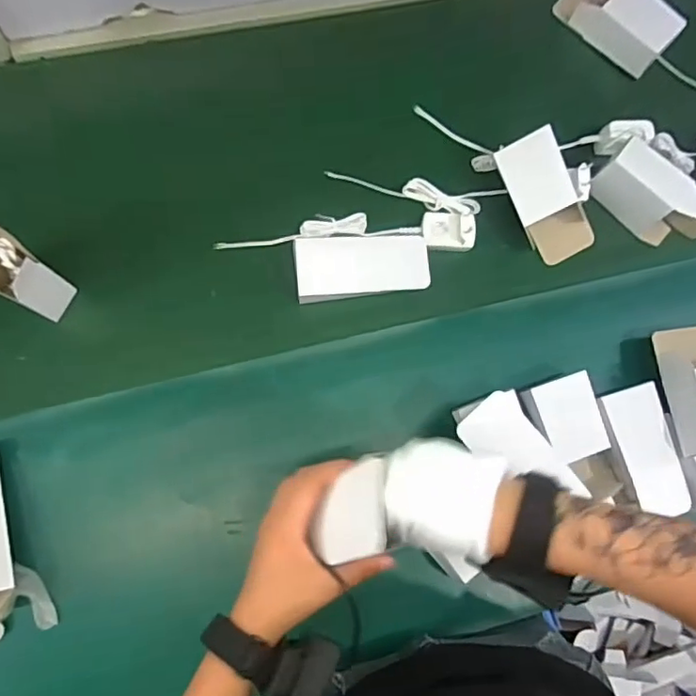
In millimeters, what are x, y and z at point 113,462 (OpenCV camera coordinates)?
(-248, 121, 593)

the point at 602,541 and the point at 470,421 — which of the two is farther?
the point at 470,421

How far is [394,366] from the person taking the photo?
2.097 feet

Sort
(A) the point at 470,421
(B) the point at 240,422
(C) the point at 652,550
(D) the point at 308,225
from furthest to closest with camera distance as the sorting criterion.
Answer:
1. (D) the point at 308,225
2. (B) the point at 240,422
3. (A) the point at 470,421
4. (C) the point at 652,550

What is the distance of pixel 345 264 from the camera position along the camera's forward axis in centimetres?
64.1

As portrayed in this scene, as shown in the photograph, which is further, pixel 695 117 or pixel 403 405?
pixel 695 117

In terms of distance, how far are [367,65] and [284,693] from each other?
2.476 feet

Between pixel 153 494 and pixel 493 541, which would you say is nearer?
pixel 493 541

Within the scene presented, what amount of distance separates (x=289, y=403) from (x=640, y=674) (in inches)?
34.08

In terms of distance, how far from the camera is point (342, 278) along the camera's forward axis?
631 mm

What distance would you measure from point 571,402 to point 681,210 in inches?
10.12

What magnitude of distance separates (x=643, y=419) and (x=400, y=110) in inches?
20.34

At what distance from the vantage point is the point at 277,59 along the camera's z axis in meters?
0.795

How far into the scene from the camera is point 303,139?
2.753 ft

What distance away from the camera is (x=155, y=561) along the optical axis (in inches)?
23.50

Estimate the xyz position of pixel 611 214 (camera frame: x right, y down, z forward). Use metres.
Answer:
(0.318, -0.159, 0.705)

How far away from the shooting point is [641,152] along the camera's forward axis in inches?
26.62

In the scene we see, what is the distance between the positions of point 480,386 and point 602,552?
0.358 m

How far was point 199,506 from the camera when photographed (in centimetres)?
59.0

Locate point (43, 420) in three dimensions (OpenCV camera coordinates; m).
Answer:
(-0.314, 0.076, 0.583)

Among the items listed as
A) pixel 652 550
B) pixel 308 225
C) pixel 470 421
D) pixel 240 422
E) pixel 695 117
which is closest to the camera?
pixel 652 550

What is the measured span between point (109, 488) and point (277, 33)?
2.001 feet

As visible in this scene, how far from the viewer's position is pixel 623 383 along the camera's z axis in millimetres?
658
